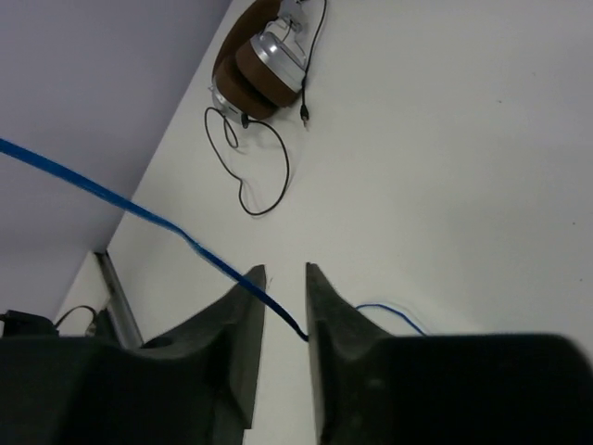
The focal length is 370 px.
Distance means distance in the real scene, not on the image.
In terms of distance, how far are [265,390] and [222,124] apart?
0.354 metres

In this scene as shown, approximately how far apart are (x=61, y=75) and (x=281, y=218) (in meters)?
0.496

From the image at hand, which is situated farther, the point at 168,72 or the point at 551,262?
the point at 168,72

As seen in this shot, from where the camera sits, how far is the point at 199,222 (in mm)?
476

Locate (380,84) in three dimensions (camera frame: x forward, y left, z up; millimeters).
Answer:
(329, -74, 126)

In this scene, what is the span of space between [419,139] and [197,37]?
56.5 centimetres

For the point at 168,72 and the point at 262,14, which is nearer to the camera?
the point at 262,14

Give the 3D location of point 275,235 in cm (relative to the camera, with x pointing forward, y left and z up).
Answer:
(36.6, 2.2, -1.0)

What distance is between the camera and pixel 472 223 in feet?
0.771

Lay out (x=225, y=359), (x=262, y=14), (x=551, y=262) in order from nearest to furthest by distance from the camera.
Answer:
(x=225, y=359), (x=551, y=262), (x=262, y=14)

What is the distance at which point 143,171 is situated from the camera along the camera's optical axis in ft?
2.371

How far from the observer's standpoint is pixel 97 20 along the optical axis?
0.591m

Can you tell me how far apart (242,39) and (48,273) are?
575 mm

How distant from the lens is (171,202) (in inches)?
21.60

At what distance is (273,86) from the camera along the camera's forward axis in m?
0.378

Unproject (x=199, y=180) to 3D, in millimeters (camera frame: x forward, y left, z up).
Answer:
(509, 137, 62)

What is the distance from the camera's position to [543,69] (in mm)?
233

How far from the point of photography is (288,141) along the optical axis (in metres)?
0.397

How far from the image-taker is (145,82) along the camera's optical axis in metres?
0.663

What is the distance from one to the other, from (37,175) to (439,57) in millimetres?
663

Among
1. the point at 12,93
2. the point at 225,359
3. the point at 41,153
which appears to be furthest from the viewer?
the point at 41,153

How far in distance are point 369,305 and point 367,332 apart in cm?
19.6

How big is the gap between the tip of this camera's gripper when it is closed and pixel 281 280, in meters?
0.195

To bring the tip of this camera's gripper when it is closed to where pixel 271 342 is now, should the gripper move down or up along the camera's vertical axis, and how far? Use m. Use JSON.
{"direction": "down", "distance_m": 0.085}

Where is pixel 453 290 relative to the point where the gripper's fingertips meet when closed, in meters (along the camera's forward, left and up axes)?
(0.081, -0.103, -0.022)

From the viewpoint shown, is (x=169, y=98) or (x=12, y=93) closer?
(x=12, y=93)

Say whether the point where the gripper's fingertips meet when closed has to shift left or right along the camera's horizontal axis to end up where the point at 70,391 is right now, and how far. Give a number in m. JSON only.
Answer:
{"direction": "left", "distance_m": 0.016}
